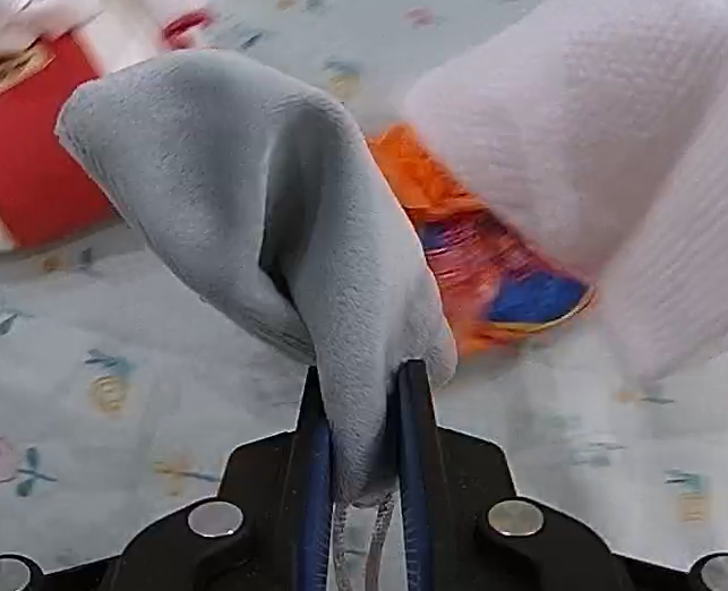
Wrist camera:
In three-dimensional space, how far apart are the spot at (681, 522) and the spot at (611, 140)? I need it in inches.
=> around 5.4 inches
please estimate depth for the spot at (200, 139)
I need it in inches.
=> around 4.0 inches
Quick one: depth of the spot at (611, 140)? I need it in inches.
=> around 6.5 inches
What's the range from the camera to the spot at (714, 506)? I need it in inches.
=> around 8.6 inches
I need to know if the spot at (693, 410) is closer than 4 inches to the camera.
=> no
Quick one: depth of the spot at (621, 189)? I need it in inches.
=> around 6.7 inches
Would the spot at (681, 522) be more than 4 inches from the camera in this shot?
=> yes
